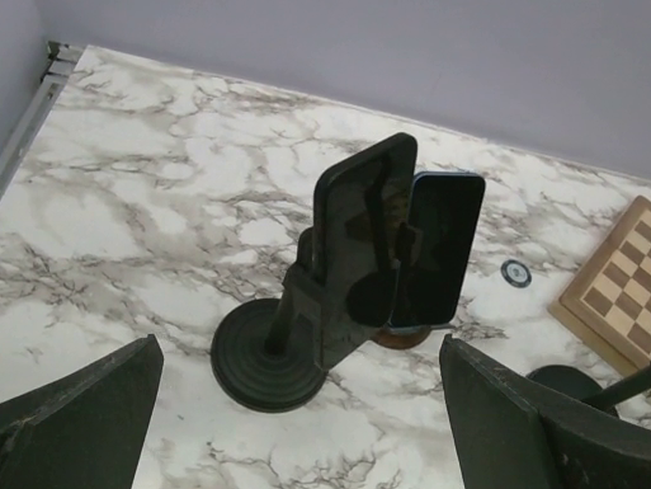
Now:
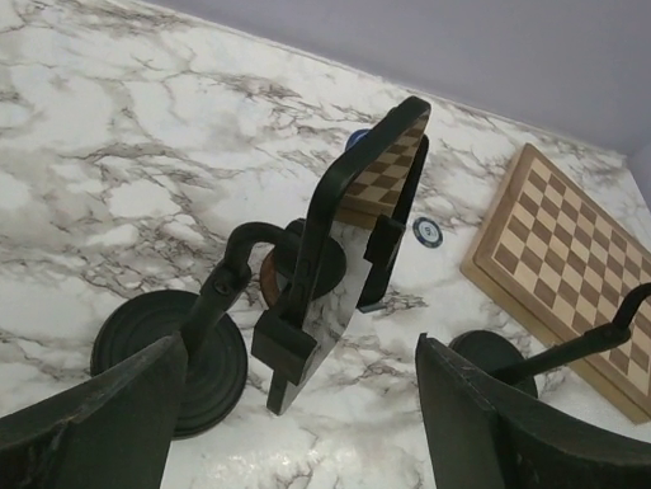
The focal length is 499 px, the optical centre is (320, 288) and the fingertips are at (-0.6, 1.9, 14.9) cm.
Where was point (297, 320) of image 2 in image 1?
[322, 281]
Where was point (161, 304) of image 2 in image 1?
[265, 307]
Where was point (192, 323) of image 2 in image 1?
[279, 319]
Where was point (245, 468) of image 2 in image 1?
[318, 445]
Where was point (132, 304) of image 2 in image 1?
[245, 306]
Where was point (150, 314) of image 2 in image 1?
[256, 314]
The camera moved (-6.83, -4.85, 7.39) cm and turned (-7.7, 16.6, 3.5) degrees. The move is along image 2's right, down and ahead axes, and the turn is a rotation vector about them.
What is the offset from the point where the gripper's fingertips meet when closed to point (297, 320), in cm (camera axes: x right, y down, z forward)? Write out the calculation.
Same point in image 1: (322, 281)
Lens distortion: small
Without the rotation = (322, 281) rotated by (7.7, -16.6, -3.5) degrees = (170, 216)
Parallax in x = 170 - 297 = -127 px
Pixels from centre = 170 - 320 = -150 px
Depth = (focal length * move right - pixels from centre * move ahead) / parallax = (499 * (-6.83) - (-150) * 7.39) / (-127) = (-3408.17 - (-1108.5)) / (-127) = -2299.67 / (-127) = 18.1 cm
Right of the camera = (x - centre x) * depth / focal length = (297 - 320) * 18.1 / 499 = -0.8 cm
Down from the camera = (y - centre y) * depth / focal length = (320 - 288) * 18.1 / 499 = 1.2 cm
From the fingertips = (right, down, depth) - fingertips = (-0.8, 1.2, 18.1) - (-0.6, 1.9, 14.9) = (-0.2, -0.7, 3.2) cm
Would the fingertips close on that exact spot? no
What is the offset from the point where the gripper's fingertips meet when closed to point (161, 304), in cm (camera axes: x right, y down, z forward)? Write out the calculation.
Same point in image 1: (265, 307)
Lens distortion: small
Without the rotation = (265, 307) rotated by (7.7, -16.6, -3.5) degrees = (108, 246)
Parallax in y = 246 - 304 = -58 px
Pixels from centre = 246 - 288 = -42 px
Depth = (focal length * move down - pixels from centre * move ahead) / parallax = (499 * (-4.85) - (-42) * 7.39) / (-58) = (-2420.15 - (-310.38)) / (-58) = -2109.77 / (-58) = 36.4 cm
Right of the camera = (x - centre x) * depth / focal length = (161 - 320) * 36.4 / 499 = -11.6 cm
Down from the camera = (y - centre y) * depth / focal length = (304 - 288) * 36.4 / 499 = 1.2 cm
From the fingertips = (right, down, depth) - fingertips = (-11.6, 1.2, 36.4) - (-0.6, 1.9, 14.9) = (-11.0, -0.7, 21.5) cm
Would the fingertips close on that exact spot? no
